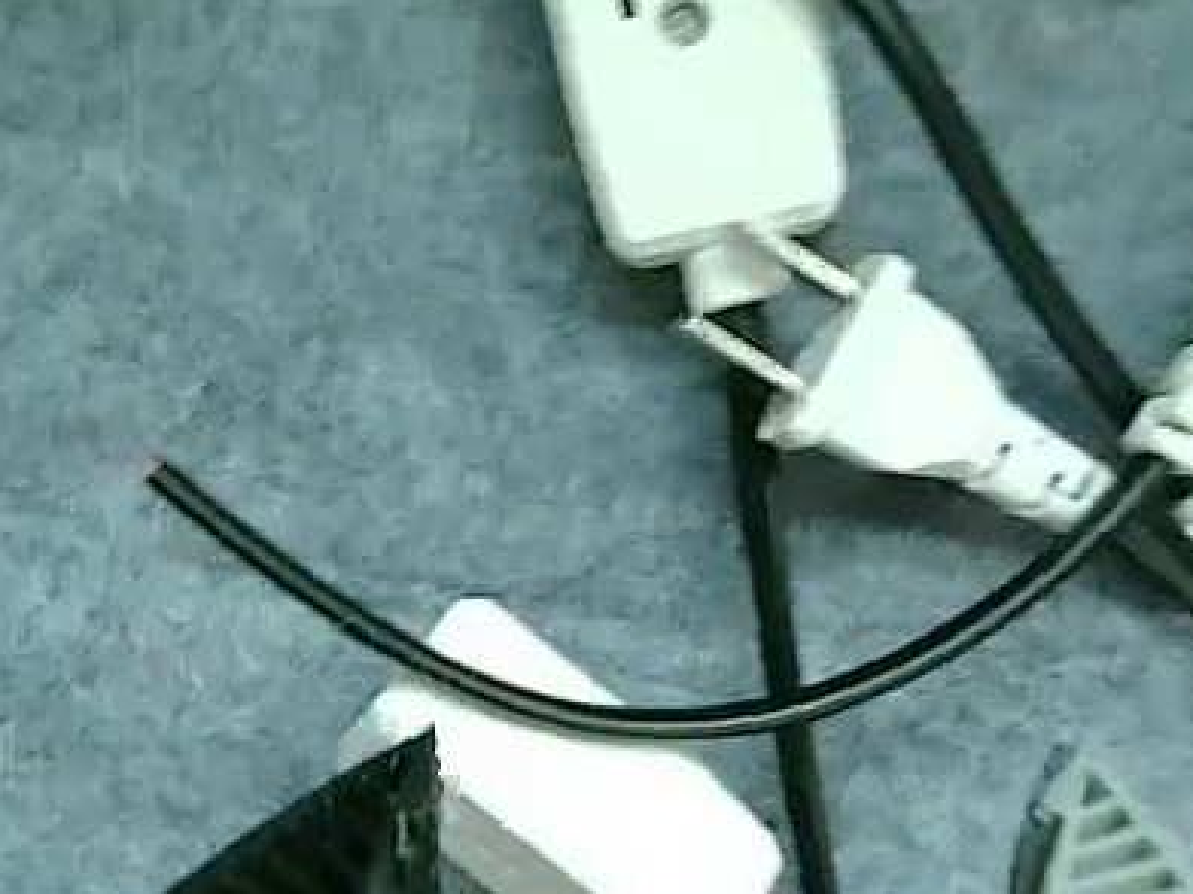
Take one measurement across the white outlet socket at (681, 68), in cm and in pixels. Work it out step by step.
Physical size ~ 2.9 cm
Opposite edges: (564, 93), (826, 38)
Apparent size = sqrt((826 - 564)**2 + (93 - 38)**2) = 268 px
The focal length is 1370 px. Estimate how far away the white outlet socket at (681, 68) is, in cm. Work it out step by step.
Distance = focal length * physical size / apparent size = 1370 * 2.9 / 268 = 14.8 cm
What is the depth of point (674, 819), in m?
0.16
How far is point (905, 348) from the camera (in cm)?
14.9
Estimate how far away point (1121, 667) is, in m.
0.17
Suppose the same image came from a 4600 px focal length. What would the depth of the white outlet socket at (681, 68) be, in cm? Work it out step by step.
Distance = focal length * physical size / apparent size = 4600 * 2.9 / 268 = 49.8 cm
